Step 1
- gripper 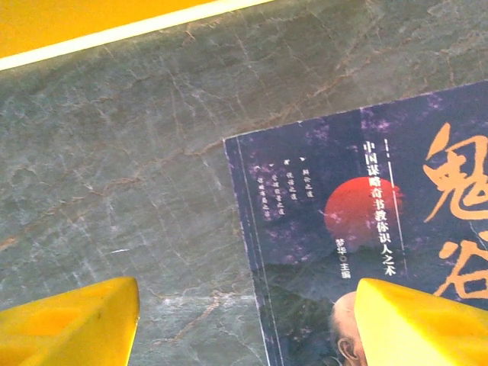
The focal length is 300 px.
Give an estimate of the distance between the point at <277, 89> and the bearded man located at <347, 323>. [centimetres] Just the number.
13.2

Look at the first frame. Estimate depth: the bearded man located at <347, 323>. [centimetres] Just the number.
15.7

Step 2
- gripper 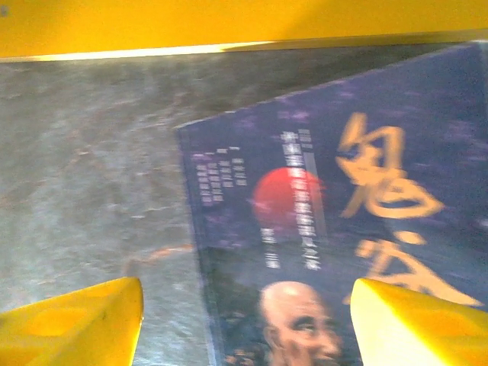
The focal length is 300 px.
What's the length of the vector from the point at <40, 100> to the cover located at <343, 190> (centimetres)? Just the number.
25.7

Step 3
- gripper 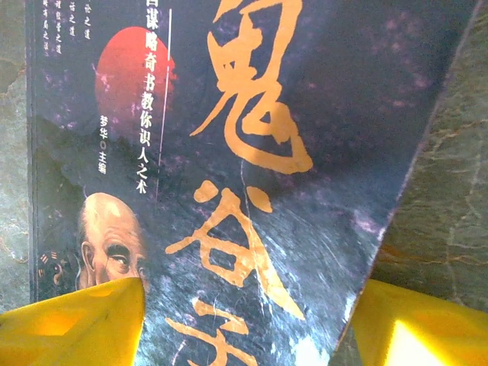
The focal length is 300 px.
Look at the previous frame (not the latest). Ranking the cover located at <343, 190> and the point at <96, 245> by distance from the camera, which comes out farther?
point at <96, 245>

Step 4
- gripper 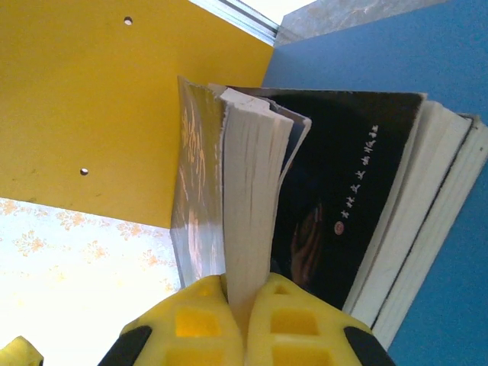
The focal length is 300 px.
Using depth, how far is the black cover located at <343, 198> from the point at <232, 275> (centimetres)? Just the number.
6.0

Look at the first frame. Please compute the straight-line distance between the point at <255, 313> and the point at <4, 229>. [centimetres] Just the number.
19.1

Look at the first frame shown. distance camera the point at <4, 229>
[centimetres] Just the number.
21.6

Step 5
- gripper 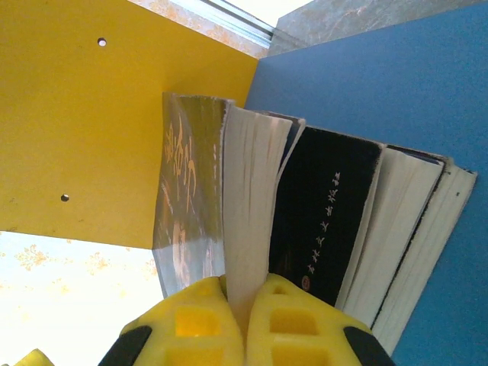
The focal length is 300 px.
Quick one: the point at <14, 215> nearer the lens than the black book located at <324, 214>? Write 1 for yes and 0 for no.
0

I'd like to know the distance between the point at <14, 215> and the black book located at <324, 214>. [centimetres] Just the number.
25.0

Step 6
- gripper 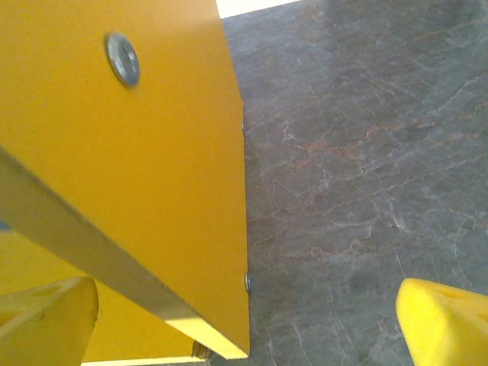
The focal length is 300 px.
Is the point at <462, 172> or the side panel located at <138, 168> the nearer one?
side panel located at <138, 168>

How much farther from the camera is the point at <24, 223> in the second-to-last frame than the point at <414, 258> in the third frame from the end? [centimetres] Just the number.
12.9

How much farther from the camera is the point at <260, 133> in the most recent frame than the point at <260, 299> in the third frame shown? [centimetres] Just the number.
15.8

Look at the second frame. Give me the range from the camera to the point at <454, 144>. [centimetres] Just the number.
10.6

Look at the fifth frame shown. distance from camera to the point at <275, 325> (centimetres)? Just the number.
7.1

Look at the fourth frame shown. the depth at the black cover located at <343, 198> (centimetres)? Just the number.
11.7

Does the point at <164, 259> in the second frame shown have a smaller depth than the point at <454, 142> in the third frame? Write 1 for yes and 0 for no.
0

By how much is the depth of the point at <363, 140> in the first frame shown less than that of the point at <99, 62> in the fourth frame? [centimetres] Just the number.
9.4

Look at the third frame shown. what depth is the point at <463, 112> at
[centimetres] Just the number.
7.2

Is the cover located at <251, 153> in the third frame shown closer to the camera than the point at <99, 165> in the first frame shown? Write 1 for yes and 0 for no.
1

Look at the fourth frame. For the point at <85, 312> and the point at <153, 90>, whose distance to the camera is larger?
point at <85, 312>

